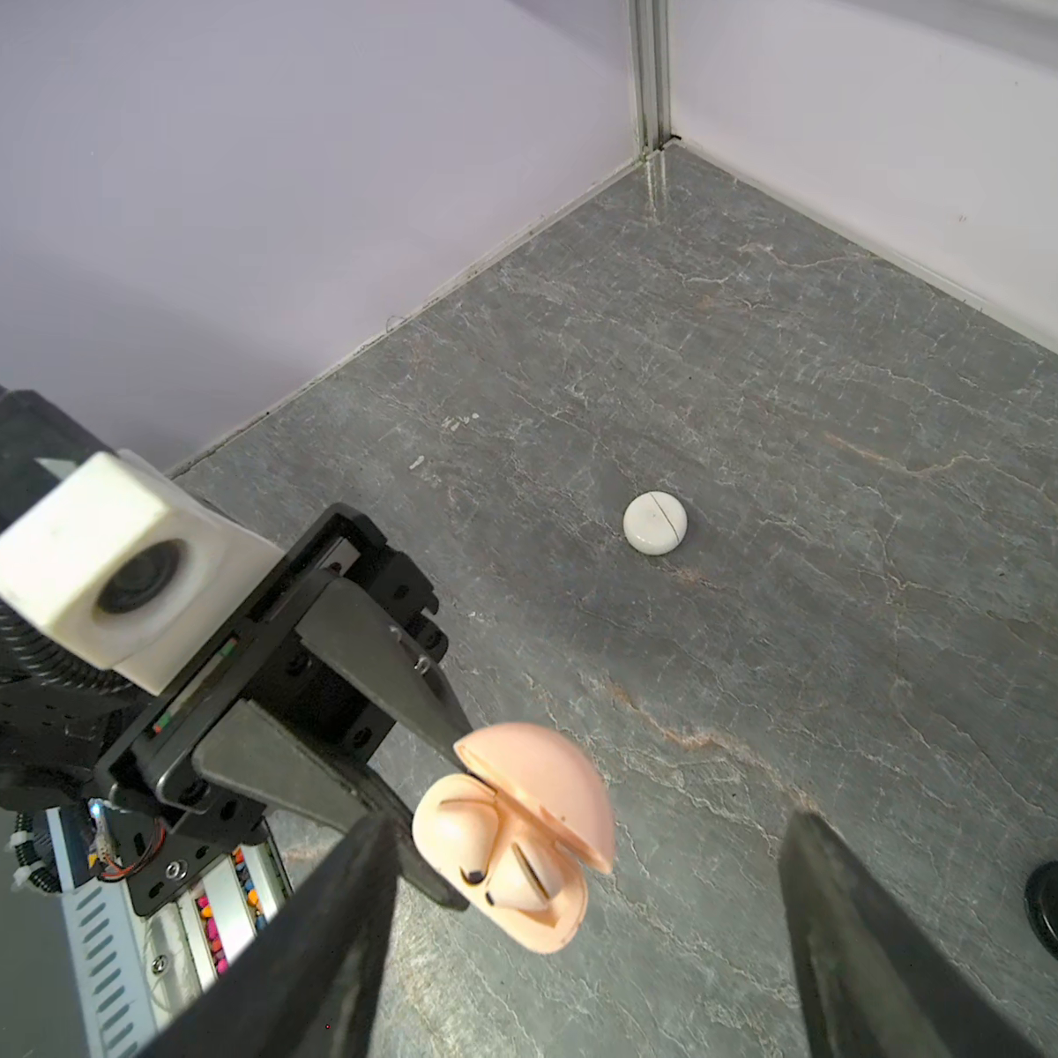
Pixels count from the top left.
the pink case depth from viewpoint (centimeters): 14.0
the pink case aperture needed (centimeters): 4.1
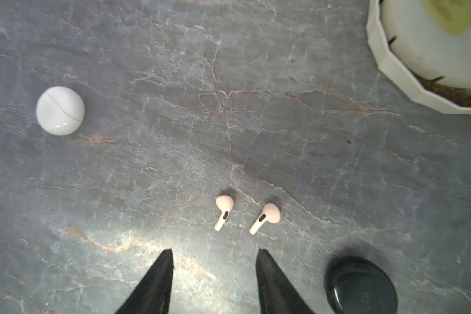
the black case at (x=360, y=289) depth from viewpoint (centimeters): 14.1
the closed white round case at (x=60, y=110) aperture needed (centimeters): 5.1
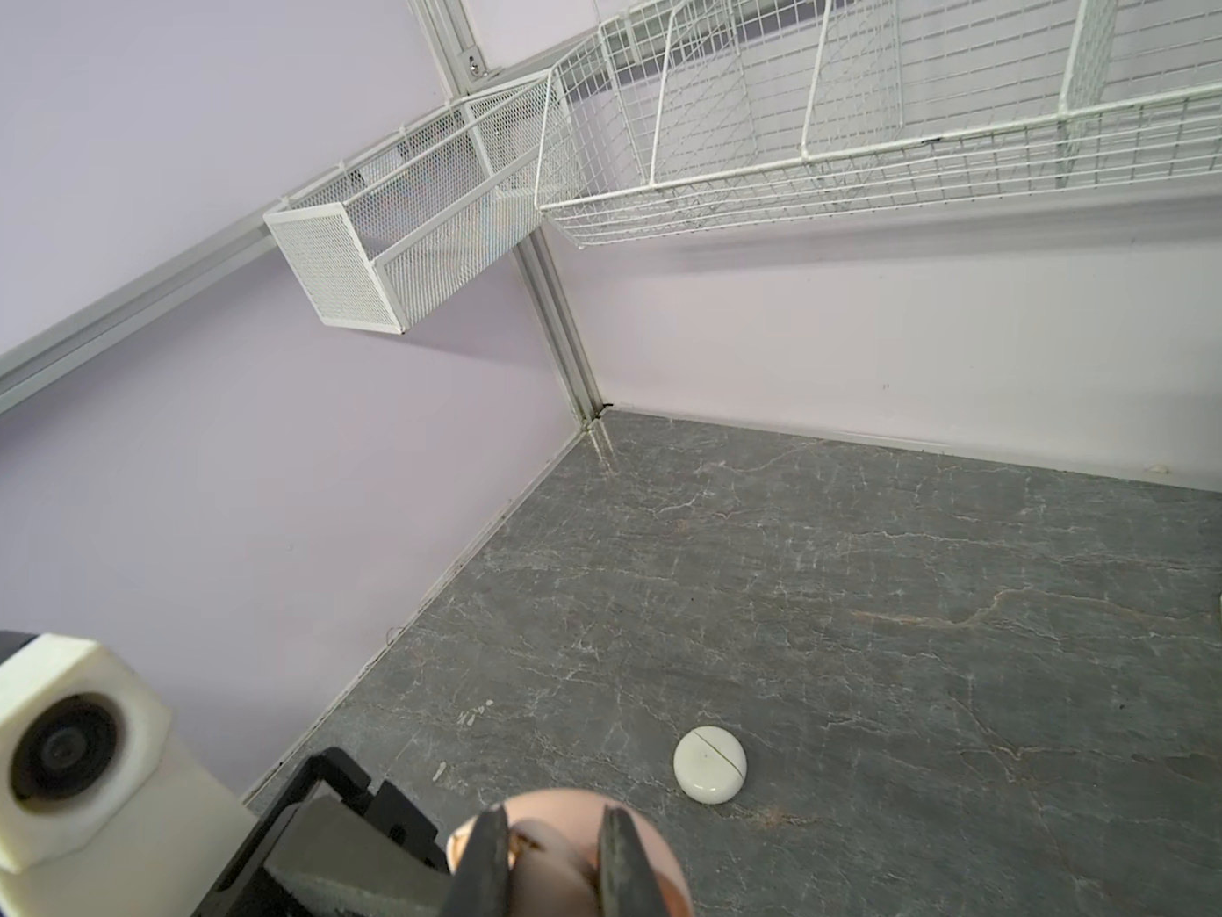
the closed white round case depth from viewpoint (centimeters): 40.9
